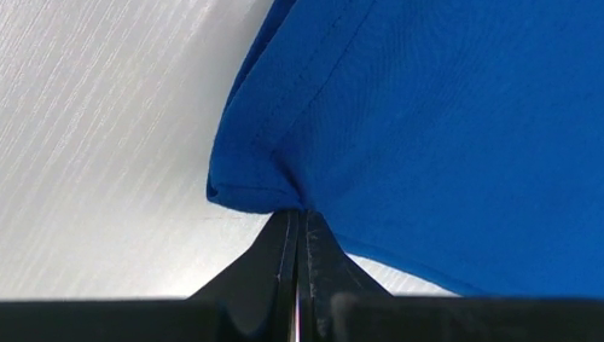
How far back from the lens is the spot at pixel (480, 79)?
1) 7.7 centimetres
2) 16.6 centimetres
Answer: 2)
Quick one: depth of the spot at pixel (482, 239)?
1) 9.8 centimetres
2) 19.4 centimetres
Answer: 2)
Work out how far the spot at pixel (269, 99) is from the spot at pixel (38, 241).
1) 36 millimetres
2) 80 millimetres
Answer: 2)
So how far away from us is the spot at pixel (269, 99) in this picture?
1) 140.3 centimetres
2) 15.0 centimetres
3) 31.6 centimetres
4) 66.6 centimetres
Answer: 2)
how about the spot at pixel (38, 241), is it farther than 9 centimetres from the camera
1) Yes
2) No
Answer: 1)
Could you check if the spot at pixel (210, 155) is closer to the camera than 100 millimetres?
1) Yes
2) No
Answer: 2)
